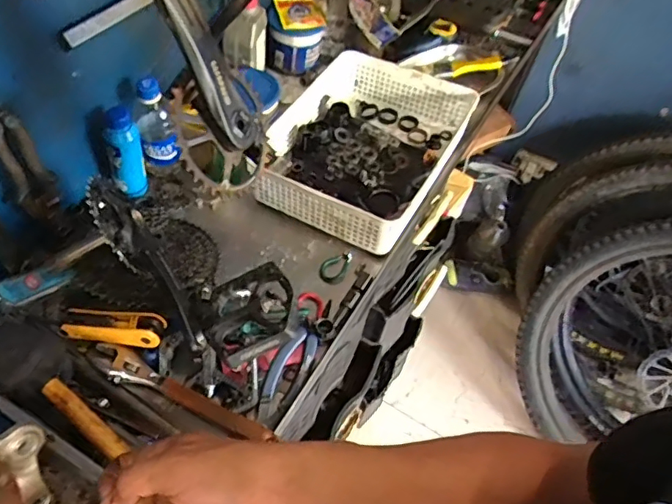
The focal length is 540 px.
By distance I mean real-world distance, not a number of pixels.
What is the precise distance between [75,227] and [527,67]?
122.6 centimetres

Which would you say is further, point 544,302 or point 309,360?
point 544,302

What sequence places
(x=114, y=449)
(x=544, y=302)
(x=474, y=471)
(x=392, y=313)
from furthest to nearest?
1. (x=544, y=302)
2. (x=392, y=313)
3. (x=114, y=449)
4. (x=474, y=471)

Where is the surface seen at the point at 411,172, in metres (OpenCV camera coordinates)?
(0.118, -0.127, 0.877)

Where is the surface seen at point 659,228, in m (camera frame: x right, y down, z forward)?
(0.704, -0.051, 1.275)

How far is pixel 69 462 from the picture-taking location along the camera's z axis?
48.2cm

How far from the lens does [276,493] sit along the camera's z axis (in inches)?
14.85

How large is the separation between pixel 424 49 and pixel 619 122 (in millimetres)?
765

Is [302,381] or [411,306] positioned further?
[411,306]

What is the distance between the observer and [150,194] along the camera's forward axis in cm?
81.6

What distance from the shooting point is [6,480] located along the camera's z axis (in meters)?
0.369

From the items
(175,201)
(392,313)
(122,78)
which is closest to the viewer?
(122,78)

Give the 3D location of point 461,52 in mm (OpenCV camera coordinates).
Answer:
(240, -386, 1084)

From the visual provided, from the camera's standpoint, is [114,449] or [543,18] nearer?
[114,449]

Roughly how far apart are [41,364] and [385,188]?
0.548m

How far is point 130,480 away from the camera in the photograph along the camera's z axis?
351 millimetres

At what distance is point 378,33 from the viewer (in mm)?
964

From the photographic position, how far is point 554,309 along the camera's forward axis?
4.783 feet

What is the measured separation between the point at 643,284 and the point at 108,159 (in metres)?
1.373

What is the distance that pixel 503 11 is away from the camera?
3.731 feet

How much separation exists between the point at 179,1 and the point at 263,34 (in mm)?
519

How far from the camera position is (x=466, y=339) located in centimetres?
167.9

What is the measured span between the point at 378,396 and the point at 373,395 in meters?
0.016
